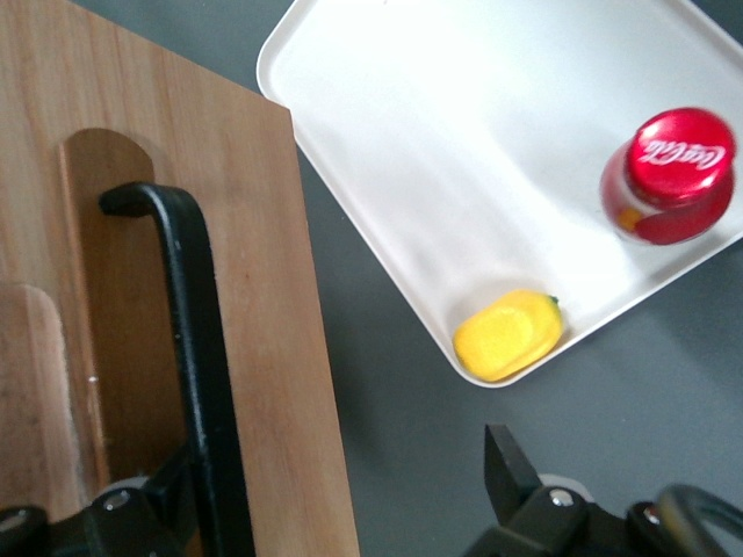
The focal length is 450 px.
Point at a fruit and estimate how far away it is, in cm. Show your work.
Location: (517, 330)
Endpoints: (462, 364), (556, 305)
Size in the image = √((556 - 462)² + (364 - 305)²) = 111 px
Real size ≈ 7.8 cm
Distance = focal length × real size / size in the image = 450 × 7.8 / 111 = 31.6 cm
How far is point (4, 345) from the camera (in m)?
0.12
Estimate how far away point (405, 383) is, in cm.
39.5
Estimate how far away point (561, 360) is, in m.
0.33
